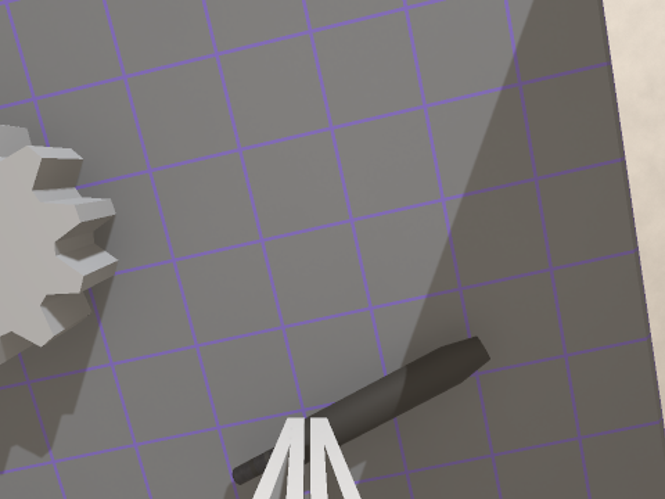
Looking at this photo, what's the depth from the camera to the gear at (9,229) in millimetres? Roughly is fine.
89 mm
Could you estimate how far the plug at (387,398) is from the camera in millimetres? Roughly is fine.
104 mm
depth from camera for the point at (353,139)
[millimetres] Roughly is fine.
104 mm
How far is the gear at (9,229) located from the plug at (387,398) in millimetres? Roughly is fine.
72 mm
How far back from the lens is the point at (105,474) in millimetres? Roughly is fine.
113 mm
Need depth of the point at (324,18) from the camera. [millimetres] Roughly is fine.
100 mm
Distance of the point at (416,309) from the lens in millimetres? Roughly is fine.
109 mm
